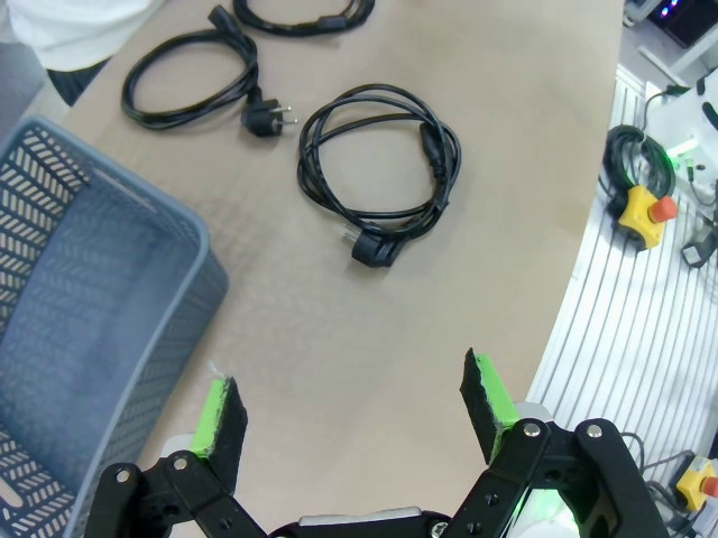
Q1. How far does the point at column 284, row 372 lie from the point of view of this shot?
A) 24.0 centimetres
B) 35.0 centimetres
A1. B

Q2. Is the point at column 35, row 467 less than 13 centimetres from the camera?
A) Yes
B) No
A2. B

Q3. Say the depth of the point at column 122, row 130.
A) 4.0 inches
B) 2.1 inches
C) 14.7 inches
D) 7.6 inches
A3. C

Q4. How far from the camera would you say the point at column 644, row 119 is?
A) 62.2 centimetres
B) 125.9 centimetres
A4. A

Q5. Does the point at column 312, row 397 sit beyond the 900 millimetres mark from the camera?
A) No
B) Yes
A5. A

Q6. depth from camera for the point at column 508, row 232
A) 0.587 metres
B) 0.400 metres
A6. B

